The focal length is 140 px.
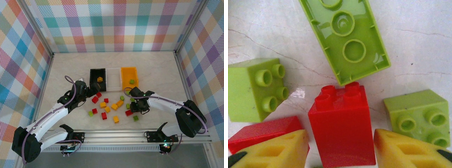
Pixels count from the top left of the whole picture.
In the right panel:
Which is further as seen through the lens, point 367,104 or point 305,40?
point 305,40

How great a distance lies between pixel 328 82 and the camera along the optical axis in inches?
3.83

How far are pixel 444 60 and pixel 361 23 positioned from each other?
0.057 metres

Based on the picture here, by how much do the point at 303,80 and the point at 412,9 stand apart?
8.1 cm

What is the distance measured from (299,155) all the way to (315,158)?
0.054 m

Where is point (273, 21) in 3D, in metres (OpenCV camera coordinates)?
(-0.042, -0.040, 0.088)

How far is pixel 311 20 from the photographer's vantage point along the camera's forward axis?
0.236 feet

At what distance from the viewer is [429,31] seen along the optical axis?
0.264 ft

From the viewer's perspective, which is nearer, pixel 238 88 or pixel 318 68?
pixel 238 88

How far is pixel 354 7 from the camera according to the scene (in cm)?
7.7

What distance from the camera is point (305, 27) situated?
0.087m

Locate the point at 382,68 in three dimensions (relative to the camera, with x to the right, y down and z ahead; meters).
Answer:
(0.024, -0.009, 0.076)

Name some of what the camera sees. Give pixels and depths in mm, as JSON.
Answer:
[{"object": "flat red brick", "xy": [263, 131], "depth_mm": 97}, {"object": "long lime brick", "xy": [347, 38], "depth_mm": 79}, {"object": "tall red brick", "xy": [341, 122], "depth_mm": 73}, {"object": "lime cube", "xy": [256, 89], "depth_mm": 72}]

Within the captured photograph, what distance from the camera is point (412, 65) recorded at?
8.8 centimetres

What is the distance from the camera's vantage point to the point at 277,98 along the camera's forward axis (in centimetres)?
9.0

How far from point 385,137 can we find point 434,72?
5.3cm

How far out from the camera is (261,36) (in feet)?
0.300
